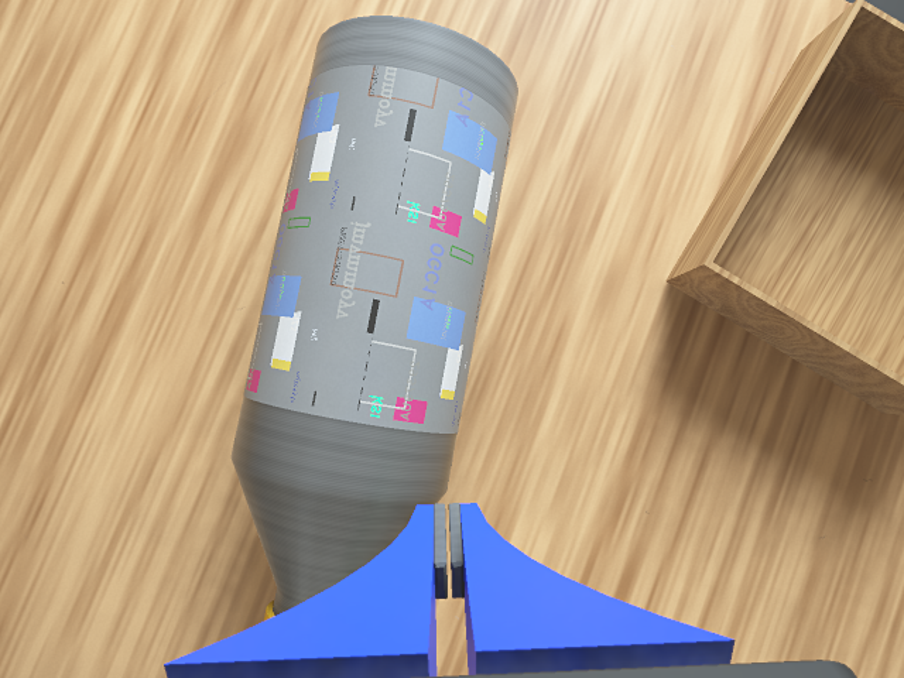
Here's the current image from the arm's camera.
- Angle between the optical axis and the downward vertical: 4°
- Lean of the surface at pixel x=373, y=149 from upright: 84°
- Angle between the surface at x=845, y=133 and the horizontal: 0°
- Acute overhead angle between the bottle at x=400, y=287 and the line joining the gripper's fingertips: 78°
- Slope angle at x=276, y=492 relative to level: 37°
